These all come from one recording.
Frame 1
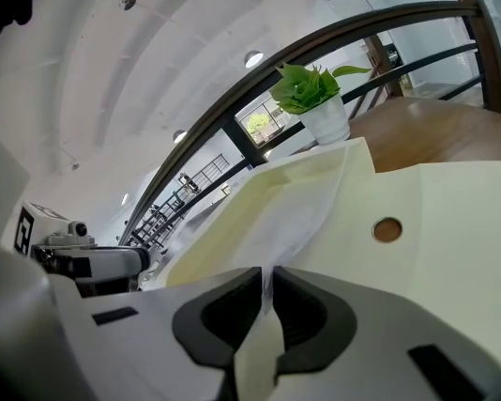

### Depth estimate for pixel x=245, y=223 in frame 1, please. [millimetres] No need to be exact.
243 mm

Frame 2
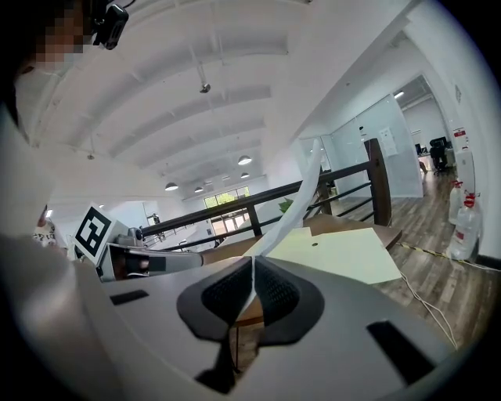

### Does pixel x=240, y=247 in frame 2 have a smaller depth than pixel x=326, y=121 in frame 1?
no

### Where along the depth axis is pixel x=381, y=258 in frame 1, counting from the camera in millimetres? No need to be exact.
79 mm

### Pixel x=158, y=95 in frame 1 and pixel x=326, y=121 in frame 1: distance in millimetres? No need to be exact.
4658 mm

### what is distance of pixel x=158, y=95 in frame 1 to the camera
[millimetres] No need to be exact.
2988 mm

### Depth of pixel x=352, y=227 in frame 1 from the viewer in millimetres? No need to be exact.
118 mm

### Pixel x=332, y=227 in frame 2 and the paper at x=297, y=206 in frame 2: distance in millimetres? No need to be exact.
589 mm

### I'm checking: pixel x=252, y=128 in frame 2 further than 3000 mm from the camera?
yes

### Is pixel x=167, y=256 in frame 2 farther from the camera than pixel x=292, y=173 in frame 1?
no

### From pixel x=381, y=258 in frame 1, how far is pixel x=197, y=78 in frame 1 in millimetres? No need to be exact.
5017 mm

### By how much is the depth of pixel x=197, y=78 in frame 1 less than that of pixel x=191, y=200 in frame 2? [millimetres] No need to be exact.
2114 mm

